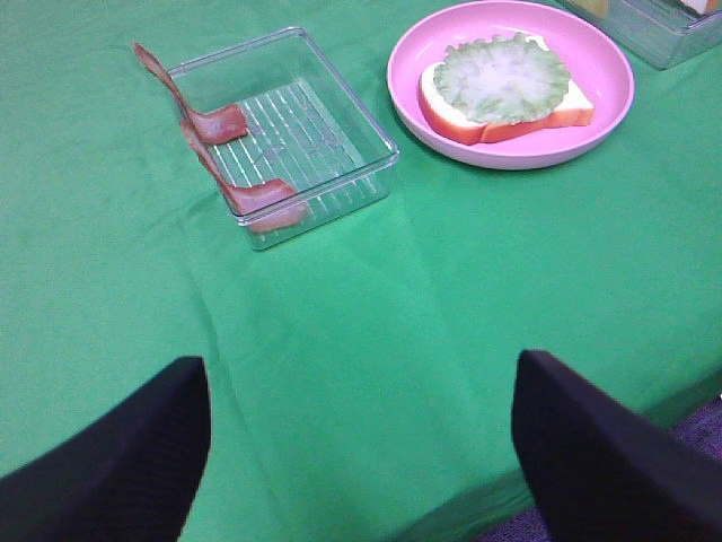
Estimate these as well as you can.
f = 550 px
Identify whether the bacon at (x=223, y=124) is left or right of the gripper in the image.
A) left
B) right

A

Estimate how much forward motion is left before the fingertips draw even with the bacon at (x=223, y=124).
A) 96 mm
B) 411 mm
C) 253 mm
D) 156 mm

B

